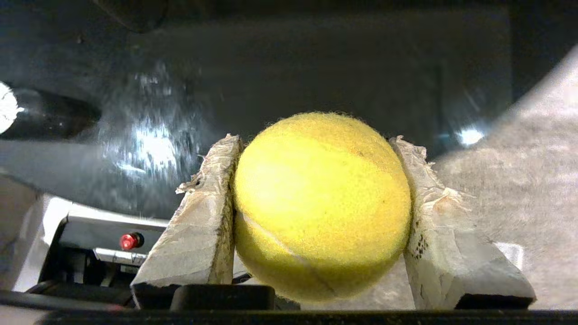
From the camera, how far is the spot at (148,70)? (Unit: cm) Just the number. 29.3
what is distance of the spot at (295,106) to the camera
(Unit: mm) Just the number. 279
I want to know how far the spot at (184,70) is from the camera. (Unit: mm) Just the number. 289
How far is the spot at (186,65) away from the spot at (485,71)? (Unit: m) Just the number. 0.285
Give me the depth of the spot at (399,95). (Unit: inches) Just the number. 10.6
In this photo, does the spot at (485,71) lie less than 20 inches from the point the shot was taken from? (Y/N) Y
